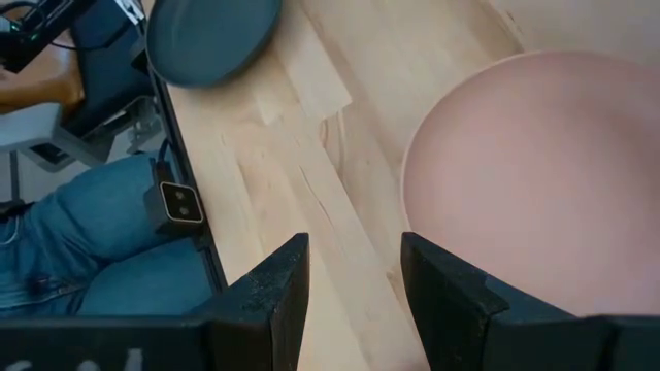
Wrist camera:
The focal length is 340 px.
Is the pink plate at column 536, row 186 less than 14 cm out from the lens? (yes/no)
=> No.
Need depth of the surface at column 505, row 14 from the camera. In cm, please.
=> About 28.1 cm.
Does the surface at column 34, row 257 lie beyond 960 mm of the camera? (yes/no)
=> No.
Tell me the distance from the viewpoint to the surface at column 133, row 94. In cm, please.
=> 90.1 cm from the camera.
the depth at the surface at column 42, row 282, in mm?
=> It's about 484 mm away.
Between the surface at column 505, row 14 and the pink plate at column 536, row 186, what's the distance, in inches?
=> Roughly 5.9 in in a straight line.
